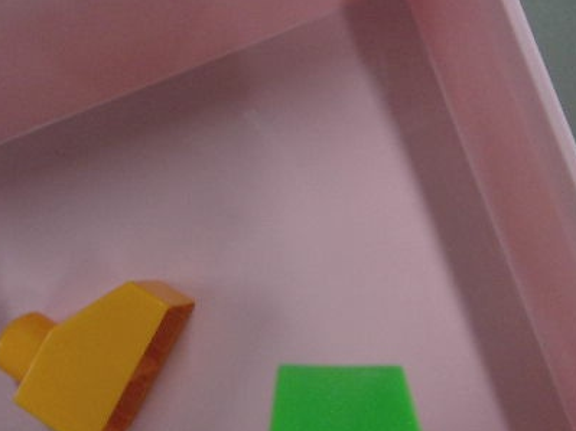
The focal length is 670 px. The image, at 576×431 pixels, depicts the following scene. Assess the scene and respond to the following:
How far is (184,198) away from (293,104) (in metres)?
0.061

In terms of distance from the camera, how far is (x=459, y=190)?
266 mm

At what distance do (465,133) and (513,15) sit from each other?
99mm

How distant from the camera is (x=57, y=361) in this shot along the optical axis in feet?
0.831

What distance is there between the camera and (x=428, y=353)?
26.4 centimetres

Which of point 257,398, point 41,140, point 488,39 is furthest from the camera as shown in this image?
point 41,140

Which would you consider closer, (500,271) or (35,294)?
(500,271)

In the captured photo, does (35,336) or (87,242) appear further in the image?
(87,242)

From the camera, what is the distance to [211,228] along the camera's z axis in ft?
0.921

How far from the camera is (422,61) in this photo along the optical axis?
27.1 centimetres

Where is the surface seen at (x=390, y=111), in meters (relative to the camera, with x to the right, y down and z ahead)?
(0.042, -0.042, 0.272)

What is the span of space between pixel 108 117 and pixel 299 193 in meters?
0.091

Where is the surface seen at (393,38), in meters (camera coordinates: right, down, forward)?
(0.043, -0.073, 0.273)

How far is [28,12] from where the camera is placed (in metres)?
0.209

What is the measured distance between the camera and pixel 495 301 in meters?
0.261

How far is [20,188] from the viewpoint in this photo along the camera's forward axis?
29.5 cm

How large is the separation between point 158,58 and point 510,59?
0.474ft

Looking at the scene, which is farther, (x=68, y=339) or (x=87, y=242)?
(x=87, y=242)

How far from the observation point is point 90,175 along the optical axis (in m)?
0.290

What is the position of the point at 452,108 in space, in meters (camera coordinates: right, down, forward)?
(0.066, -0.043, 0.267)

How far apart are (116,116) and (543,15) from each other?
0.183 metres

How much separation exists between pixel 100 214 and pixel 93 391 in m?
0.077

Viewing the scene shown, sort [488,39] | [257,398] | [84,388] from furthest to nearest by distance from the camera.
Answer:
[257,398]
[84,388]
[488,39]
